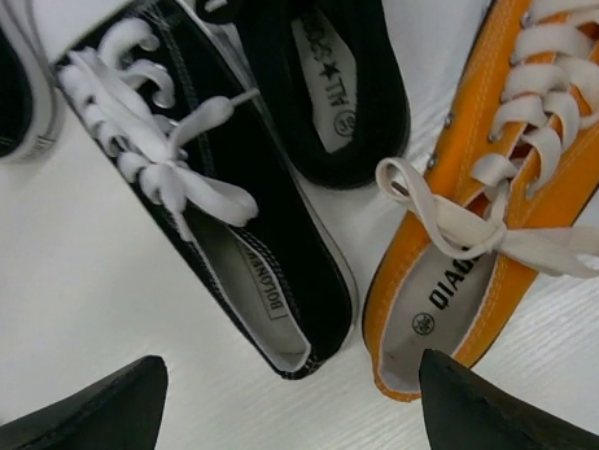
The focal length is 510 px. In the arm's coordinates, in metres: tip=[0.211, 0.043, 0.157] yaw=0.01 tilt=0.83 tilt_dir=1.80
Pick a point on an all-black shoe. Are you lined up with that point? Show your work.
All-black shoe: pixel (314, 40)
Where the gripper would land if lowered vertically: (351, 325)
Error right in the picture ≈ -0.019 m
Error up in the picture ≈ 0.141 m
Picture right, in the arm's axes = (cos(yaw), sin(yaw)) = (cos(0.01), sin(0.01)) = (1.000, 0.010)
Picture up, in the arm's axes = (-sin(yaw), cos(yaw)) = (-0.010, 1.000)
Move = error right · picture right + error up · picture up = -0.019 · (1.000, 0.010) + 0.141 · (-0.010, 1.000) = (-0.020, 0.141) m
Target = tip + move = (0.211, 0.043) + (-0.020, 0.141) = (0.191, 0.184) m
Length of the move = √((-0.020)² + 0.141²) = 0.142 m
Lined up (within 0.02 m)? 0.142 ≥ 0.02, so no
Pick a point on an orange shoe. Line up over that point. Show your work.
Orange shoe: pixel (571, 64)
Where the gripper would land if lowered vertically: (351, 325)
Error right in the picture ≈ 0.091 m
Error up in the picture ≈ 0.107 m
Picture right, in the arm's axes = (cos(yaw), sin(yaw)) = (cos(0.01), sin(0.01)) = (1.000, 0.010)
Picture up, in the arm's axes = (-sin(yaw), cos(yaw)) = (-0.010, 1.000)
Move = error right · picture right + error up · picture up = 0.091 · (1.000, 0.010) + 0.107 · (-0.010, 1.000) = (0.090, 0.108) m
Target = tip + move = (0.211, 0.043) + (0.090, 0.108) = (0.301, 0.151) m
Length of the move = √(0.090² + 0.108²) = 0.141 m
Lined up to begin with (within 0.02 m)? 0.141 ≥ 0.02, so no
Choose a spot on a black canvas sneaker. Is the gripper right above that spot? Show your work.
Black canvas sneaker: pixel (153, 86)
Where the gripper would land if lowered vertically: (351, 325)
Error right in the picture ≈ -0.091 m
Error up in the picture ≈ 0.116 m
Picture right, in the arm's axes = (cos(yaw), sin(yaw)) = (cos(0.01), sin(0.01)) = (1.000, 0.010)
Picture up, in the arm's axes = (-sin(yaw), cos(yaw)) = (-0.010, 1.000)
Move = error right · picture right + error up · picture up = -0.091 · (1.000, 0.010) + 0.116 · (-0.010, 1.000) = (-0.092, 0.115) m
Target = tip + move = (0.211, 0.043) + (-0.092, 0.115) = (0.119, 0.158) m
Length of the move = √((-0.092)² + 0.115²) = 0.147 m
Lined up (within 0.02 m)? 0.147 ≥ 0.02, so no
